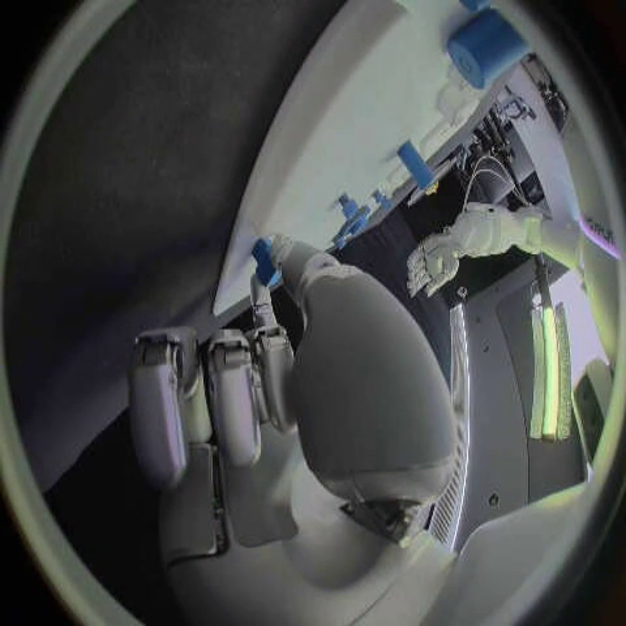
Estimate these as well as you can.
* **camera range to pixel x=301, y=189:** 8 cm.
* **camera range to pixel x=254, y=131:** 6 cm.
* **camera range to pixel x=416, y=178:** 12 cm.
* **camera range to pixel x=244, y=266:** 14 cm.
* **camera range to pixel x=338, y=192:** 12 cm.
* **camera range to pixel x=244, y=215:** 9 cm.
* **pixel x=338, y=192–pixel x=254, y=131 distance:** 8 cm.
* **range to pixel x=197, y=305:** 14 cm.
